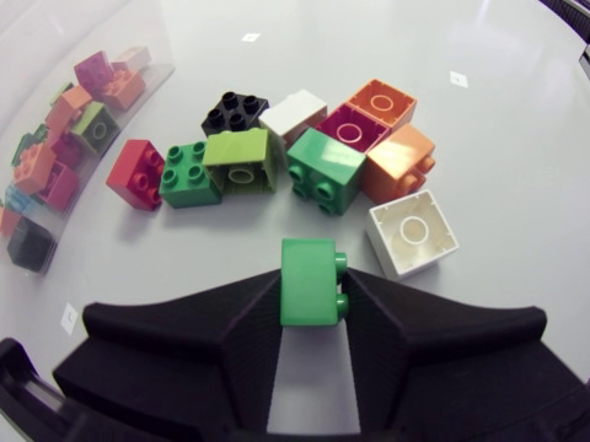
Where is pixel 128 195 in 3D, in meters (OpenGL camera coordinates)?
(-0.096, 0.013, -0.140)

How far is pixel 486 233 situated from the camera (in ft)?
0.42

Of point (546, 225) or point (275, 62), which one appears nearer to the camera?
point (546, 225)

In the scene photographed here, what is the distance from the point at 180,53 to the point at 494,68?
0.32 metres

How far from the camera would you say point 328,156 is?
0.393 ft

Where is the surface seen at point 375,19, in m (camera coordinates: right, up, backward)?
(0.081, 0.209, -0.225)

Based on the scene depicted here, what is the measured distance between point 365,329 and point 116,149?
0.22m

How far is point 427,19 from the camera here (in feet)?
0.73

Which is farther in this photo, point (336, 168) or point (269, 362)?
point (336, 168)

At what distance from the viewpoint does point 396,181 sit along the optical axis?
11.3cm

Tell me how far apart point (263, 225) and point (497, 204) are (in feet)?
0.45

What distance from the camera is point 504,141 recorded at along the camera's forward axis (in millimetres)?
150

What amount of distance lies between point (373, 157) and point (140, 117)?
191 millimetres

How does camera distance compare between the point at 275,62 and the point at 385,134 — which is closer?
the point at 385,134

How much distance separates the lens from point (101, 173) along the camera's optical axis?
0.18m

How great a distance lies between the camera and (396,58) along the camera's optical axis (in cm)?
19.3

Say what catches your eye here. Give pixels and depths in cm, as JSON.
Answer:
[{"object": "orange brick", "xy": [400, 162], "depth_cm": 11.5}, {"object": "green brick", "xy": [309, 270], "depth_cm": 9.8}, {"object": "white brick", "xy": [411, 236], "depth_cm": 11.3}]

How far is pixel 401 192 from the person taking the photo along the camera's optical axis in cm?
12.0
